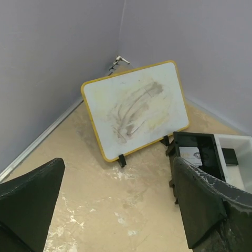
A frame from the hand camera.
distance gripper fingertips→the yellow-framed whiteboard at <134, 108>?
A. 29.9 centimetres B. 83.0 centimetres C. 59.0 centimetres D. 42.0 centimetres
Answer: D.
